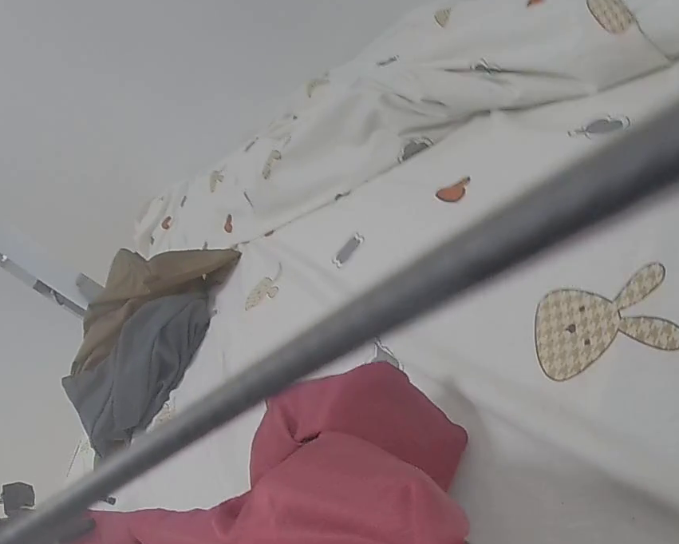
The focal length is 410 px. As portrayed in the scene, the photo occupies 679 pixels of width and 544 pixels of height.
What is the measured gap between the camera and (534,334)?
21.6 cm

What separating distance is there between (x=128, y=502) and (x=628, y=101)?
766mm

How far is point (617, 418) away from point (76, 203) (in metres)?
2.051

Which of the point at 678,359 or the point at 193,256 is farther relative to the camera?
the point at 193,256

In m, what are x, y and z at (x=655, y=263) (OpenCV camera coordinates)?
(0.167, -0.010, 0.181)

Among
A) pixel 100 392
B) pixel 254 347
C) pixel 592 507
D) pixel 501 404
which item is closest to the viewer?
pixel 592 507

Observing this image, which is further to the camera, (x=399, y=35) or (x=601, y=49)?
(x=399, y=35)

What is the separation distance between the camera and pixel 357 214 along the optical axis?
0.513 meters

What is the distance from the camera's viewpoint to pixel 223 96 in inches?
45.63

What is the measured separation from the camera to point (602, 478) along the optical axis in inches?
5.52

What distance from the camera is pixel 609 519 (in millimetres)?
127

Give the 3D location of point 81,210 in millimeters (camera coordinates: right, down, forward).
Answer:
(-1133, -288, 1752)

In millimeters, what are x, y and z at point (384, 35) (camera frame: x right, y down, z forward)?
(76, -517, 861)

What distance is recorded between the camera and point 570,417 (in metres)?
0.169

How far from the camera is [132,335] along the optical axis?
651 mm

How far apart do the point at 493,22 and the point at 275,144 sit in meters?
0.470

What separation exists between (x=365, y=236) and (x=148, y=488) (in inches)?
17.14

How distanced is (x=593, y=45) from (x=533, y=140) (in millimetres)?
97

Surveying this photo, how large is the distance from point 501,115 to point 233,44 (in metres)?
0.879

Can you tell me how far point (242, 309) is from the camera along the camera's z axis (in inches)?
23.99

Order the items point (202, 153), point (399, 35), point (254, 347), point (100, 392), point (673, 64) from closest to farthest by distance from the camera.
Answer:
point (673, 64)
point (254, 347)
point (100, 392)
point (399, 35)
point (202, 153)

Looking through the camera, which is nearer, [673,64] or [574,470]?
[574,470]

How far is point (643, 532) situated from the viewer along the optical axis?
113 millimetres
